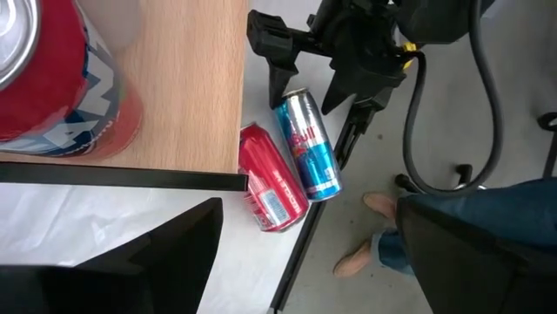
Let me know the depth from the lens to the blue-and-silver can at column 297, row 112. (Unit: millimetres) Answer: 332
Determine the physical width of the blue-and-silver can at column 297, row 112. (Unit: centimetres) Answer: 4.7
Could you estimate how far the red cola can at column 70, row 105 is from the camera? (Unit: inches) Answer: 3.8
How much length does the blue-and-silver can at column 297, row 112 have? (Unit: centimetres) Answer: 13.1
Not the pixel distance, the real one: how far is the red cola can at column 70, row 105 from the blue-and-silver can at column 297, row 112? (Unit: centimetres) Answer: 25.5
